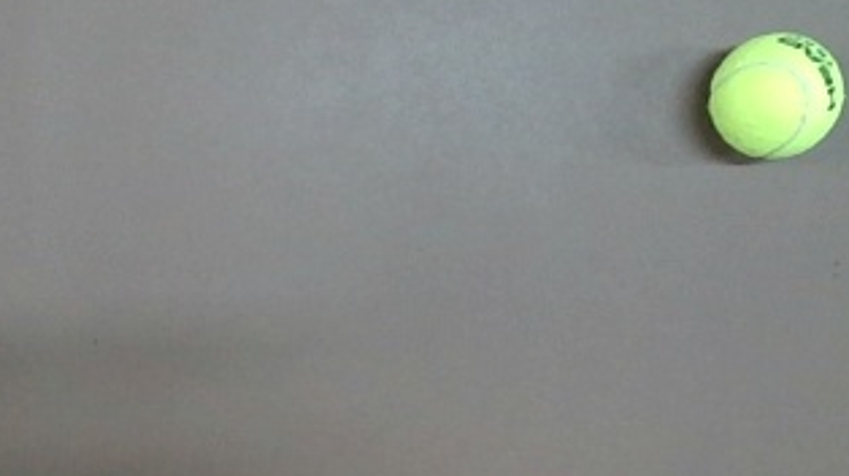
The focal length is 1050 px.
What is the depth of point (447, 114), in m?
0.602
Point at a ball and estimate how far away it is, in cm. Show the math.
Pixel: (777, 87)
Edges: (777, 33), (777, 158)
Size in pixels = 158 - 33 = 125 px
True size ≈ 6.6 cm
Distance from the camera = focal length · true size / size in pixels = 1050 · 6.6 / 125 = 55.4 cm
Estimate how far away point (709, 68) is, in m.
0.600
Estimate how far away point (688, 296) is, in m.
0.618
